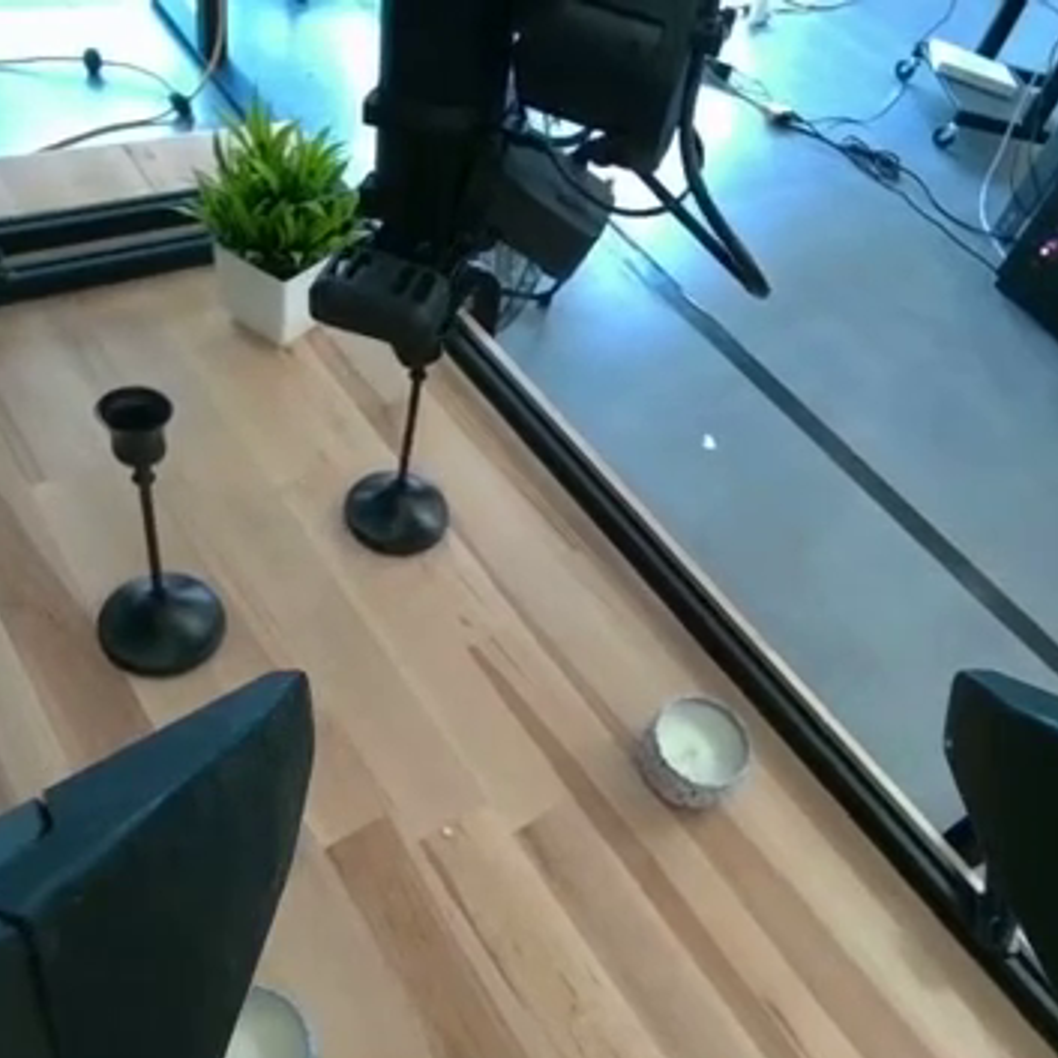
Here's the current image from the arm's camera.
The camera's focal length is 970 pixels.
1. For grasp planning: is the width of the candle holder at [696, 744] less than 50 millimetres?
a. No b. Yes
a. No
2. where is the candlestick holder at [397, 505] relative to the candle holder at [696, 744] in camera left/right, up/down, forward/back terms?
a. 188 millimetres left, then 144 millimetres up, then 74 millimetres forward b. 188 millimetres right, then 144 millimetres up, then 74 millimetres forward c. 188 millimetres left, then 144 millimetres down, then 74 millimetres forward d. 188 millimetres right, then 144 millimetres down, then 74 millimetres forward
a. 188 millimetres left, then 144 millimetres up, then 74 millimetres forward
